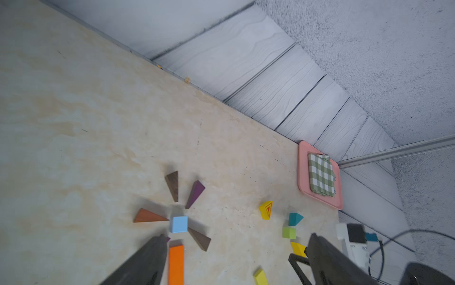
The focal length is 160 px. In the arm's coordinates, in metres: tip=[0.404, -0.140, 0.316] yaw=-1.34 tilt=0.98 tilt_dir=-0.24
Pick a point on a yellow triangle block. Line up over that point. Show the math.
Yellow triangle block: pixel (266, 207)
Where the gripper would land: (152, 223)
Offset right in the image: about 0.302 m
Offset up in the image: about 0.037 m
Image right, in the arm's axes = (cos(yaw), sin(yaw)) = (cos(-1.34), sin(-1.34)) = (0.229, -0.973)
Image up, in the arm's axes = (-sin(yaw), cos(yaw)) = (0.973, 0.229)
Move = offset right * image right + offset up * image up = 0.302 * (0.229, -0.973) + 0.037 * (0.973, 0.229) = (0.105, -0.285) m
New position = tip + move = (0.404, -0.140) + (0.105, -0.285) = (0.509, -0.425) m
Distance to move = sqrt(0.105^2 + (-0.285)^2) = 0.304 m
Lined up before moving (within 0.02 m)? 0.304 >= 0.02, so no
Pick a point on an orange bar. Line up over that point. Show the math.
Orange bar: pixel (177, 250)
Where the gripper would land: (152, 223)
Offset right in the image: about 0.054 m
Offset up in the image: about -0.050 m
Image right, in the arm's axes = (cos(yaw), sin(yaw)) = (cos(-1.34), sin(-1.34)) = (0.229, -0.973)
Image up, in the arm's axes = (-sin(yaw), cos(yaw)) = (0.973, 0.229)
Move = offset right * image right + offset up * image up = 0.054 * (0.229, -0.973) + (-0.050) * (0.973, 0.229) = (-0.036, -0.064) m
New position = tip + move = (0.404, -0.140) + (-0.036, -0.064) = (0.368, -0.204) m
Distance to move = sqrt((-0.036)^2 + (-0.064)^2) = 0.073 m
Lined up before moving (within 0.02 m)? 0.073 >= 0.02, so no
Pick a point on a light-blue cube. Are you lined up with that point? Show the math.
Light-blue cube: pixel (179, 221)
Where the gripper would land: (152, 223)
Offset right in the image: about 0.046 m
Offset up in the image: about 0.005 m
Image right, in the arm's axes = (cos(yaw), sin(yaw)) = (cos(-1.34), sin(-1.34)) = (0.229, -0.973)
Image up, in the arm's axes = (-sin(yaw), cos(yaw)) = (0.973, 0.229)
Move = offset right * image right + offset up * image up = 0.046 * (0.229, -0.973) + 0.005 * (0.973, 0.229) = (0.015, -0.044) m
New position = tip + move = (0.404, -0.140) + (0.015, -0.044) = (0.419, -0.184) m
Distance to move = sqrt(0.015^2 + (-0.044)^2) = 0.046 m
Lined up (within 0.02 m)? 0.046 >= 0.02, so no
